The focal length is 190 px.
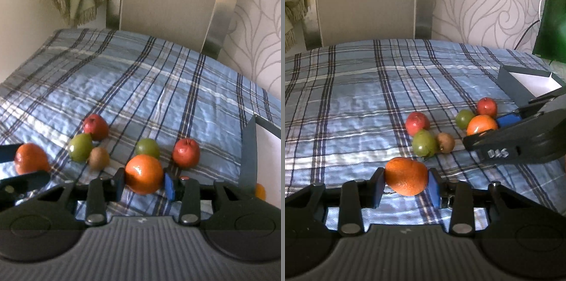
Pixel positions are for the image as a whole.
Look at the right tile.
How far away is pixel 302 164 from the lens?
18.6cm

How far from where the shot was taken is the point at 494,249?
5.2 cm

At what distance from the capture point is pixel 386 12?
1.442ft

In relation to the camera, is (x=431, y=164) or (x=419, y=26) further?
(x=419, y=26)

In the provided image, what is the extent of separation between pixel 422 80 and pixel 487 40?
47.5cm

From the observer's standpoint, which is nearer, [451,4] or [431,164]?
[431,164]

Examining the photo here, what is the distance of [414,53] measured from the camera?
407 millimetres

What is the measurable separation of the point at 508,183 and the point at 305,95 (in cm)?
34.1

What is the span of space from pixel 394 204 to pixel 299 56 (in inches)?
15.66

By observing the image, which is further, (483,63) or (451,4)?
(451,4)

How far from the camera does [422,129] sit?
215 mm

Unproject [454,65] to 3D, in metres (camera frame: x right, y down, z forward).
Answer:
(0.068, -0.168, 0.402)

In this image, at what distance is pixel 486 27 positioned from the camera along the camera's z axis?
0.594 meters

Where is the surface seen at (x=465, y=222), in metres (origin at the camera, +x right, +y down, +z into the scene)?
(0.016, 0.032, 0.068)

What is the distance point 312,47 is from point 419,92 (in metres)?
0.397

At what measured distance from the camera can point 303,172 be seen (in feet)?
0.588

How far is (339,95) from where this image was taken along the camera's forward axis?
284mm
